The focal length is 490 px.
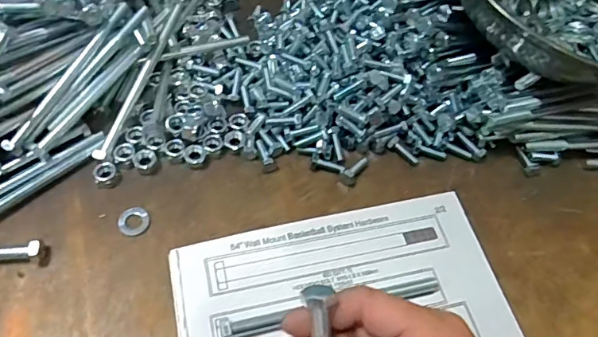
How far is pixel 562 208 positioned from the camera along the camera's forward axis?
434 millimetres

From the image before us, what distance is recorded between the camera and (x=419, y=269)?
365 mm

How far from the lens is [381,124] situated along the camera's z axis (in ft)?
1.46

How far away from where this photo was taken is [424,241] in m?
0.38

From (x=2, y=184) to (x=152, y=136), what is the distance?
0.390 feet

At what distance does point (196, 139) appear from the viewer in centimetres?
40.9

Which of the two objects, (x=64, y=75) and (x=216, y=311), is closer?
(x=216, y=311)

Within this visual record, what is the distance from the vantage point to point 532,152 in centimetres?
44.3

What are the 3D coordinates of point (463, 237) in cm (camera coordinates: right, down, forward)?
(12.7, 5.3, 38.2)

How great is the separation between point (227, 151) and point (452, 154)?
0.20 metres

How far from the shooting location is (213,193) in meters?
0.40

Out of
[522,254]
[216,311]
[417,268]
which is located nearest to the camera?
[216,311]

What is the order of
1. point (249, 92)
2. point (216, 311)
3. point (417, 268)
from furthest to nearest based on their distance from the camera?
point (249, 92) → point (417, 268) → point (216, 311)

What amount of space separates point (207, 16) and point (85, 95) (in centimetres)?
15.1

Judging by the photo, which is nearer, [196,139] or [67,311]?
[67,311]

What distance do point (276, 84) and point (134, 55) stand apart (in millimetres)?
129

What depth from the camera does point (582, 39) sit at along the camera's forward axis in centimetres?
41.4

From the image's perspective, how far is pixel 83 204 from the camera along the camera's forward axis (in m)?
0.38

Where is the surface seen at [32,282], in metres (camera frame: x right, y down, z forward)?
(-0.192, 0.082, 0.347)

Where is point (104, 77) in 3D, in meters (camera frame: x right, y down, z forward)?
(-0.170, -0.079, 0.416)

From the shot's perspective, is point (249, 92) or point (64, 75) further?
point (249, 92)

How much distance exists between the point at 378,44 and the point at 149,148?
225 millimetres

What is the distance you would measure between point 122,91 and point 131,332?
206 millimetres
